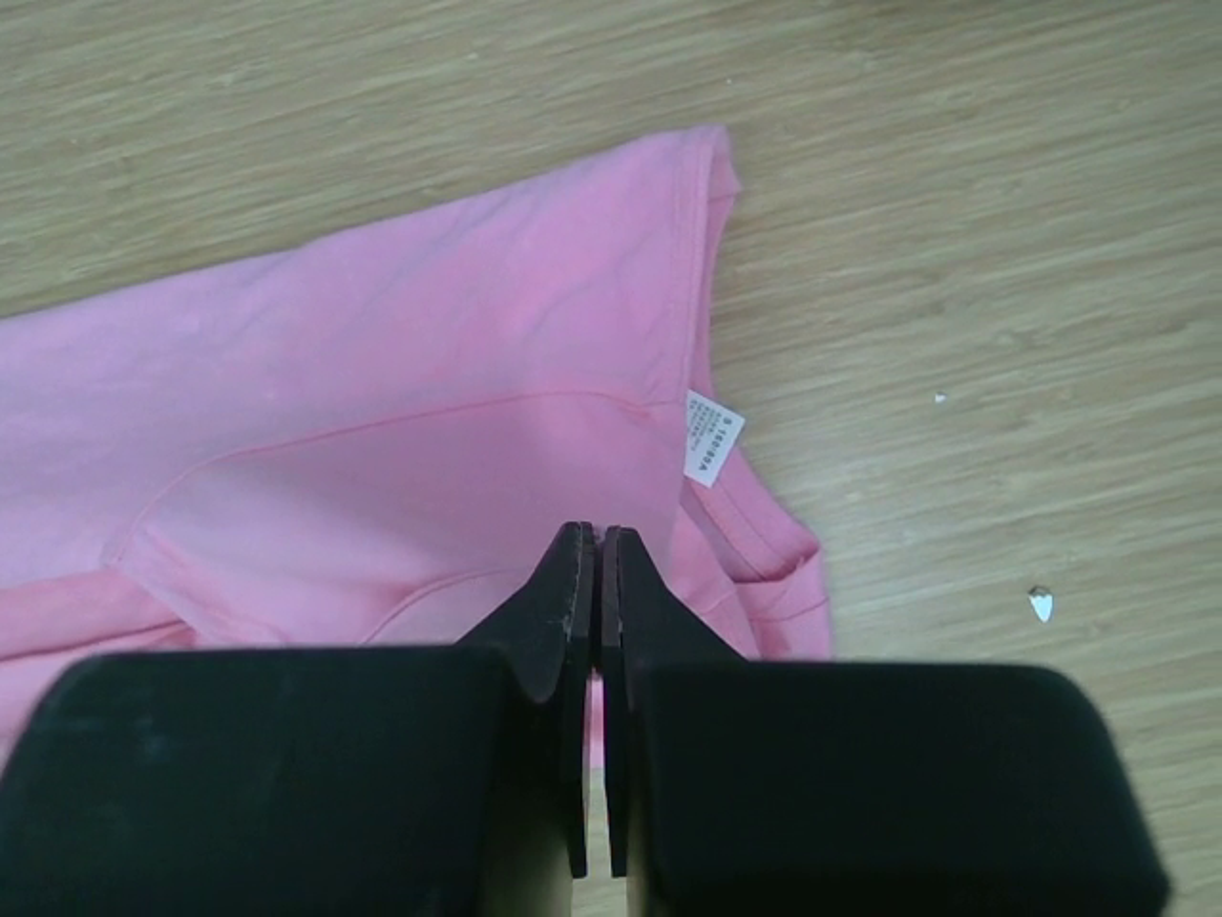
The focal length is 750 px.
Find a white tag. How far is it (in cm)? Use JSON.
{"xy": [715, 425], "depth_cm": 29.2}
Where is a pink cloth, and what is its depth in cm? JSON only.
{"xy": [333, 440], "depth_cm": 29.9}
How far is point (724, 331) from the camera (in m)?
0.296
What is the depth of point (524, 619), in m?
0.094
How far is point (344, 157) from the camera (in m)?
0.303
